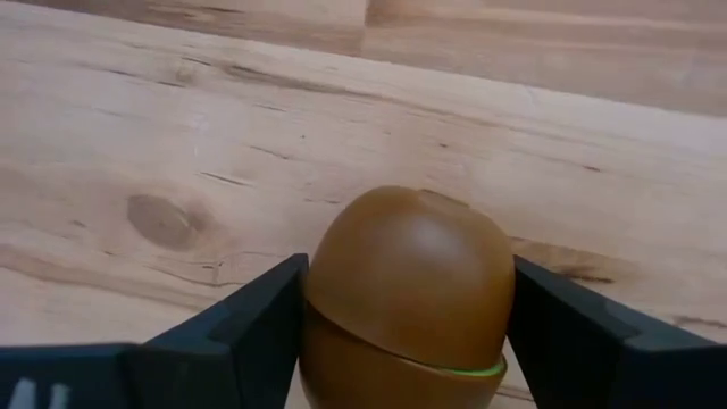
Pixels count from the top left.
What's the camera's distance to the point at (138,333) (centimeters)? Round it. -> 14 cm
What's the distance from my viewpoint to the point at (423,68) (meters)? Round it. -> 0.11 m
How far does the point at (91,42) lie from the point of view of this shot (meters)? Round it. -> 0.13 m
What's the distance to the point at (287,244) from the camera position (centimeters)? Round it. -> 13 cm
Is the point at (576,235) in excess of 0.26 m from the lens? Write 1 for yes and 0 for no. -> 0
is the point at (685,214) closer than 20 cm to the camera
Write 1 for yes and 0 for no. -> 1
